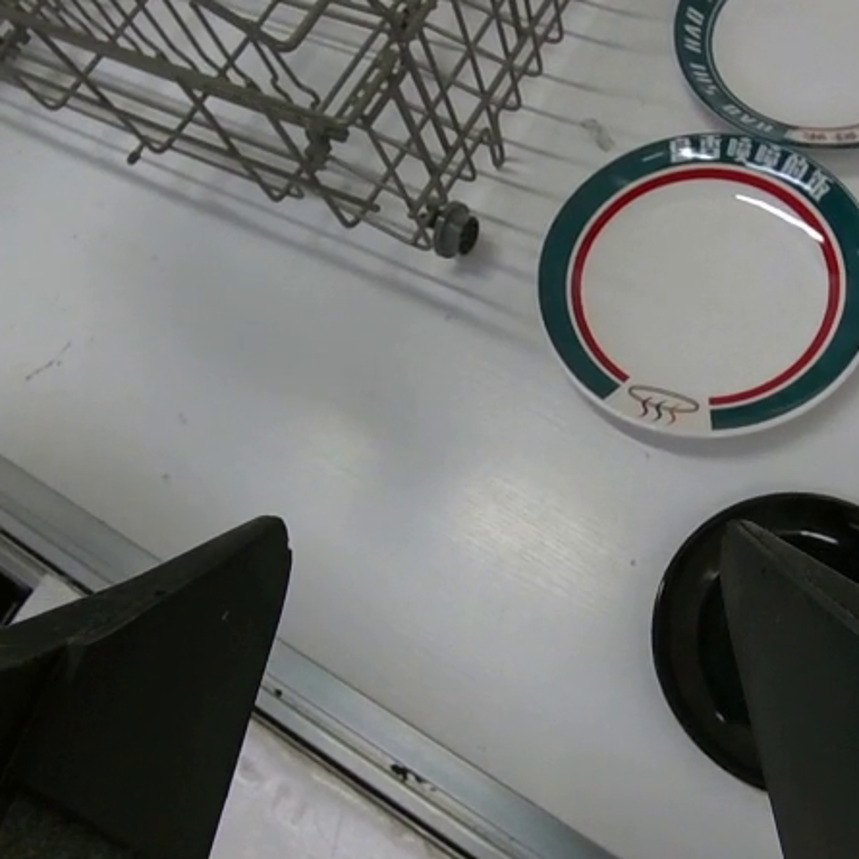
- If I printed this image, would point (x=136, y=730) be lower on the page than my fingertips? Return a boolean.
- True.
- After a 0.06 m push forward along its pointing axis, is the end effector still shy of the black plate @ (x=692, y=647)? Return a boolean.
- True
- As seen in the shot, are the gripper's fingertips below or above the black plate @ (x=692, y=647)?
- Above.
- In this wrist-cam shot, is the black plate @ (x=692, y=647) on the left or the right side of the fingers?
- Right.
